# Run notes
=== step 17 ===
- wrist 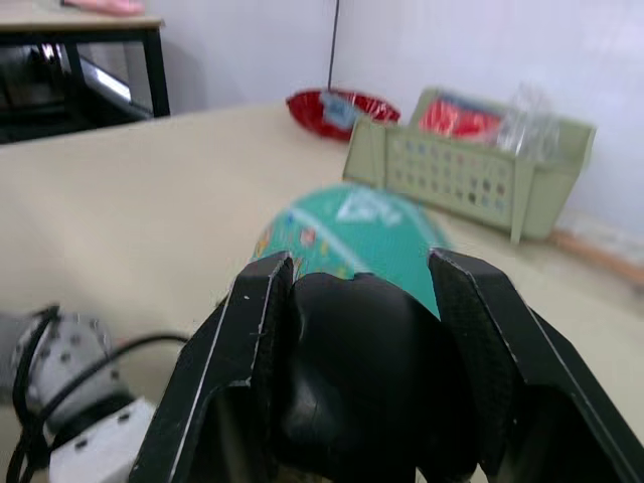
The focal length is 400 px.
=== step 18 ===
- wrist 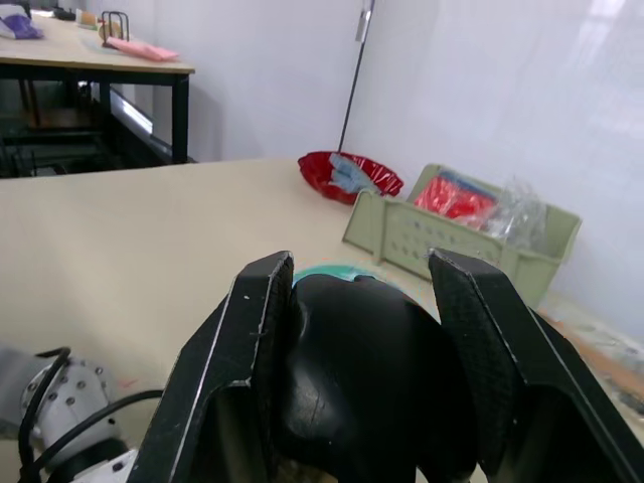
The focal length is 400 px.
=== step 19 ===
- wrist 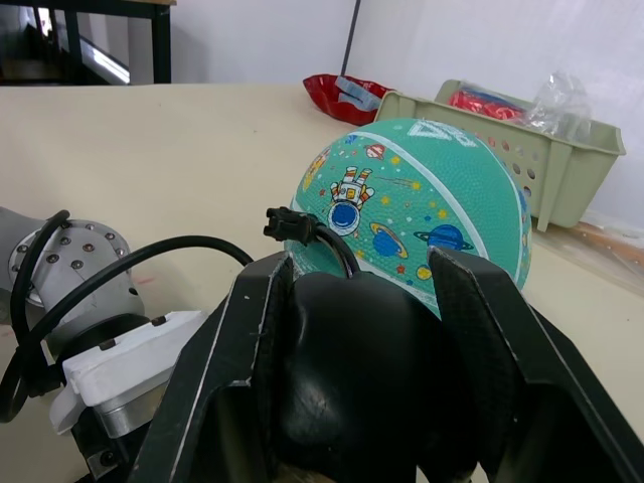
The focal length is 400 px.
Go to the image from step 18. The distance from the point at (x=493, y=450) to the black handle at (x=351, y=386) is 1.0 inches.
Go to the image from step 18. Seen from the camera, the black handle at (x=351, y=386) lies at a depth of 2.7 inches.
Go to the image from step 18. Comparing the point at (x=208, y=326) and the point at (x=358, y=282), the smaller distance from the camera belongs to the point at (x=208, y=326).
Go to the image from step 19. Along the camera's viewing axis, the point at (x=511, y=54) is 28.3 inches out.
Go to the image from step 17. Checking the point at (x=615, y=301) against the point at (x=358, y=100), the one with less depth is the point at (x=615, y=301).
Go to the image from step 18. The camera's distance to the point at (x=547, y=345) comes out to 2.4 inches.
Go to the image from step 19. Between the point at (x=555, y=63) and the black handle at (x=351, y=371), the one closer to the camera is the black handle at (x=351, y=371).
